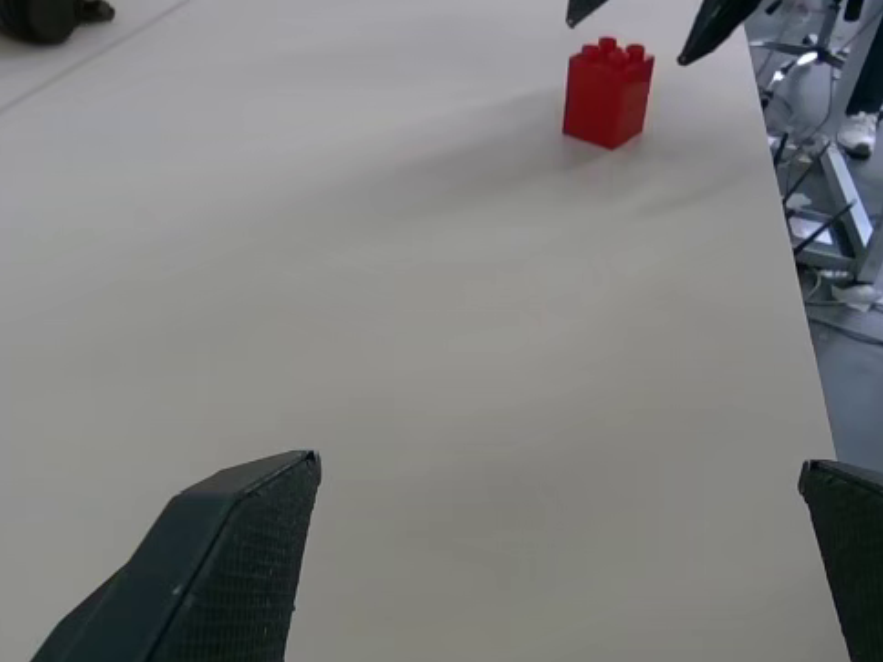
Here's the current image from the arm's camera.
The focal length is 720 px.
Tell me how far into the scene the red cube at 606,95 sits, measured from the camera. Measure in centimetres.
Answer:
34.7 cm.
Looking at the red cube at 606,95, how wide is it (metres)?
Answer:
0.040 m.
